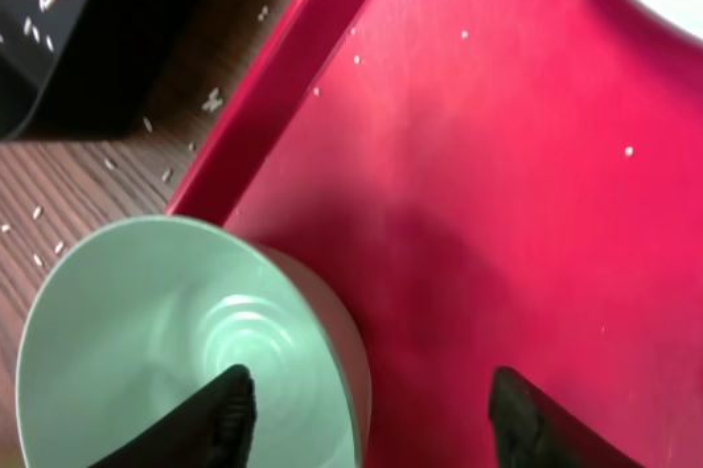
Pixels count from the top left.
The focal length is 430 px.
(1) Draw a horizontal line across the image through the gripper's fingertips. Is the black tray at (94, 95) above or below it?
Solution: Above.
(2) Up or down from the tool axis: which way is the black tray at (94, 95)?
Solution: Up.
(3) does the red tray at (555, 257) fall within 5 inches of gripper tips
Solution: Yes.
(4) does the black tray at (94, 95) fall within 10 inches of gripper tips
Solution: Yes.
